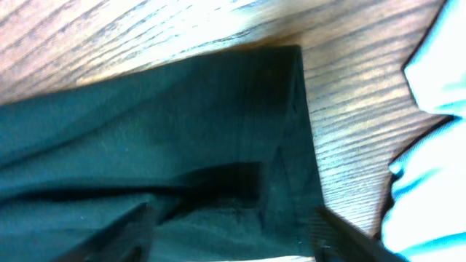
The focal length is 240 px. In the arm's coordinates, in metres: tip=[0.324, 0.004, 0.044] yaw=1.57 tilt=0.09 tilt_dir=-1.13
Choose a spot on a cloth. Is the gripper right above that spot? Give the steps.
Cloth: at (180, 137)
Going straight down, the gripper lands at: (237, 155)
Error right in the image ≈ -0.032 m
Error up in the image ≈ 0.011 m
Image right, in the arm's axes = (cos(yaw), sin(yaw)) = (cos(1.57), sin(1.57)) = (0.001, 1.000)
Image up, in the arm's axes = (-sin(yaw), cos(yaw)) = (-1.000, 0.001)
Move = error right × image right + error up × image up = -0.032 × (0.001, 1.000) + 0.011 × (-1.000, 0.001) = (-0.011, -0.032) m
New position = tip + move = (0.324, 0.004) + (-0.011, -0.032) = (0.313, -0.028) m
Distance to move = √((-0.011)² + (-0.032)²) = 0.034 m
Lined up (within 0.02 m)? 0.034 ≥ 0.02, so no
